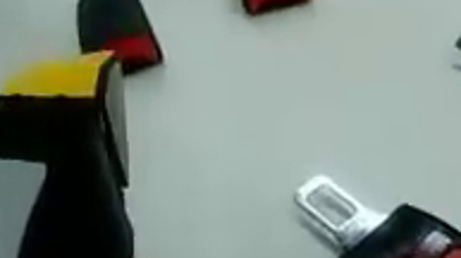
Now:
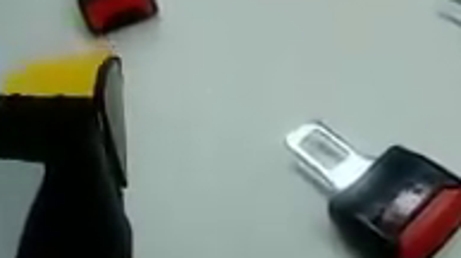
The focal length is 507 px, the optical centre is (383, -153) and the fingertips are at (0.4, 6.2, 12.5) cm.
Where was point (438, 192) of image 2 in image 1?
[447, 252]
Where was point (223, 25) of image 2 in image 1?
[230, 74]
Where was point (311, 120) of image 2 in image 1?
[320, 174]
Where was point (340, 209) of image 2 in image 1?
out of view
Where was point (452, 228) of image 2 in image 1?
out of view
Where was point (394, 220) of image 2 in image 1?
out of view
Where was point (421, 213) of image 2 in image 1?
out of view
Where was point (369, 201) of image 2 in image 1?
out of view
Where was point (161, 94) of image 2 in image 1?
[167, 141]
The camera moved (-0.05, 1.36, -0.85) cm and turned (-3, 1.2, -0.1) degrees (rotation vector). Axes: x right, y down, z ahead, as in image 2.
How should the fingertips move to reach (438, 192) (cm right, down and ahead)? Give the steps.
In image 1: (447, 252)
Lens distortion: too large to triangulate
Estimated depth ≈ 18.2 cm
Right of the camera ≈ 2.4 cm
Down from the camera ≈ 15.0 cm
From the fingertips = (right, down, depth) − fingertips = (2.4, 15.0, 18.2) − (0.4, 6.2, 12.5) = (2.0, 8.8, 5.7) cm
Between the fingers? no
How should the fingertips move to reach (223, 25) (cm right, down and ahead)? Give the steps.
In image 1: (230, 74)
Lens distortion: too large to triangulate
Estimated depth ≈ 30.5 cm
Right of the camera ≈ -10.5 cm
Down from the camera ≈ 11.6 cm
From the fingertips = (right, down, depth) − fingertips = (-10.5, 11.6, 30.5) − (0.4, 6.2, 12.5) = (-10.9, 5.4, 18.0) cm
Between the fingers? no
